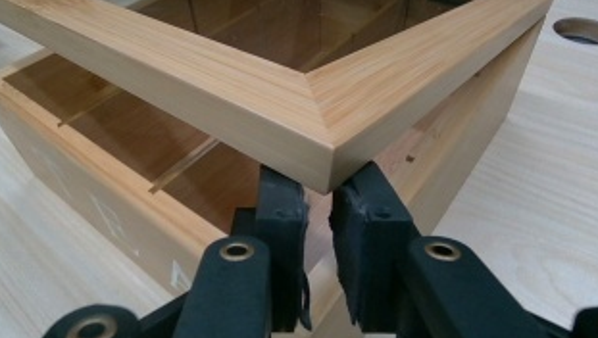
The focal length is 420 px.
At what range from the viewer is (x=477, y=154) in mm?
245

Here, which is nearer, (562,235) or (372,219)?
(372,219)

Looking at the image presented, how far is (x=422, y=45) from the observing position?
5.52 inches

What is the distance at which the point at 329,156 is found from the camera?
0.078 meters

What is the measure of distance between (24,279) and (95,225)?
0.044 m

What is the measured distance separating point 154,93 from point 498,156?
0.226 metres

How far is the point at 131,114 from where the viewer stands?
0.712 ft

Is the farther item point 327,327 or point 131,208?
point 131,208

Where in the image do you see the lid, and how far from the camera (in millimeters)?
(160, 50), 111 millimeters

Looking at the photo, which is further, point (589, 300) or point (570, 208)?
point (570, 208)

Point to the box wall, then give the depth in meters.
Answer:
(64,166), 0.191 meters

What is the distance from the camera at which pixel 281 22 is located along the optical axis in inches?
11.10

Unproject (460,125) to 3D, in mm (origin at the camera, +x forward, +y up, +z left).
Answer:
(178, 18, -67)

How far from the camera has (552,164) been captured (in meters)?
0.260

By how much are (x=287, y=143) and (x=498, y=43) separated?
0.435 feet

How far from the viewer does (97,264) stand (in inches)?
8.72

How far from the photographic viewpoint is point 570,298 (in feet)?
0.658

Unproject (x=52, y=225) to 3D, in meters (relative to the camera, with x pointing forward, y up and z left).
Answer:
(0.241, -0.034, 0.146)
